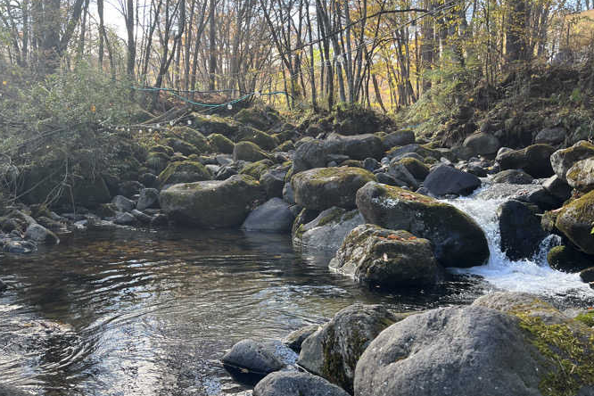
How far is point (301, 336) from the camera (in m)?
5.461
